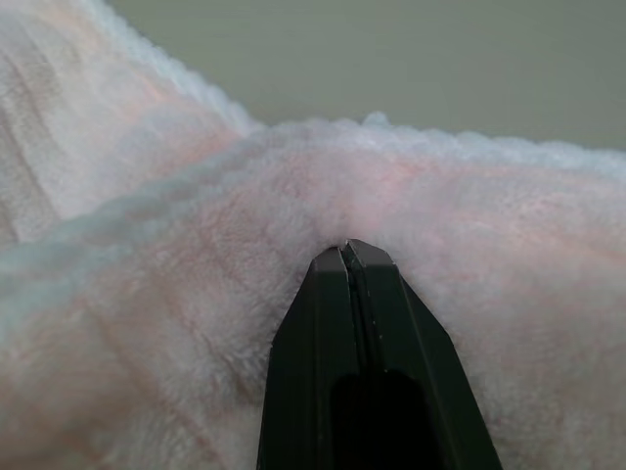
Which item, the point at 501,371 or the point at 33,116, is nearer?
the point at 501,371

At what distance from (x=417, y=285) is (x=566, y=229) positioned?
0.116 feet

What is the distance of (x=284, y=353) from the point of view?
6.2cm

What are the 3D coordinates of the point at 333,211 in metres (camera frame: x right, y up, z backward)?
(0.006, 0.006, -0.093)

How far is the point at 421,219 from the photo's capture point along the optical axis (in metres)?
0.09

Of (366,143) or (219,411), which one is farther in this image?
(366,143)

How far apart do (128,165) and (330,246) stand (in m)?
0.06

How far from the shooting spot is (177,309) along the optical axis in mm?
75

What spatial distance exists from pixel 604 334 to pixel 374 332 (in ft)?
0.16

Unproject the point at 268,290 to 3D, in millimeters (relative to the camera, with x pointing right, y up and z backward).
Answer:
(-8, -12, -82)

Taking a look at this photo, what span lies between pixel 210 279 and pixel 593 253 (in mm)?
82

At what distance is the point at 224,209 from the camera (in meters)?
0.09

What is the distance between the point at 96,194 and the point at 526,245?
0.334ft

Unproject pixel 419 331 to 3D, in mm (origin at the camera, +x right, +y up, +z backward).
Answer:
(19, -17, -65)

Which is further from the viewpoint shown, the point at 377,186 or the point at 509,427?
the point at 377,186

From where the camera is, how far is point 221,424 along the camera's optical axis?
6.8 cm

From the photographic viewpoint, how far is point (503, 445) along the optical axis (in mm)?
66

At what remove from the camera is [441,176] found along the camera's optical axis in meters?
0.09

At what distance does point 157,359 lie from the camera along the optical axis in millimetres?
70

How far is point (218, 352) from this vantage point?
73 mm

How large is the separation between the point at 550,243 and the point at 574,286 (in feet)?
0.03
